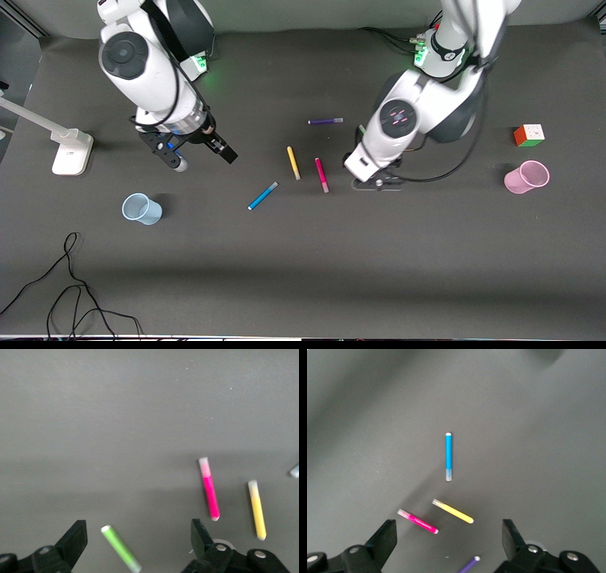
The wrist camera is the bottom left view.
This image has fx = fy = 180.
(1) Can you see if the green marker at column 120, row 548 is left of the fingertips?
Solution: Yes
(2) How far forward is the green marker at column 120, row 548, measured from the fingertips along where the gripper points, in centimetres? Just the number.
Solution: 20.5
